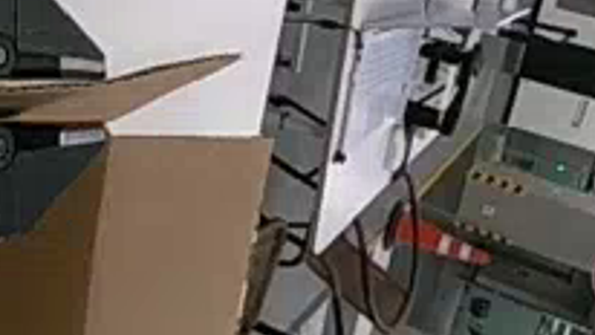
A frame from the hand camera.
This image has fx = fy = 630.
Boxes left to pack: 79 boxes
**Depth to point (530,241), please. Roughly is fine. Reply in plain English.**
Depth: 26 feet.

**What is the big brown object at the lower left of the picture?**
An open cardboard box

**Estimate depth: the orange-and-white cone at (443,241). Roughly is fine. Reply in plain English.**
Close to 16 feet.

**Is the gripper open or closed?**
It's hard to tell from this view

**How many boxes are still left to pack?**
79 boxes

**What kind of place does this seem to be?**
It looks like a cluttered workshop or lab with a white table, cables and equipment.

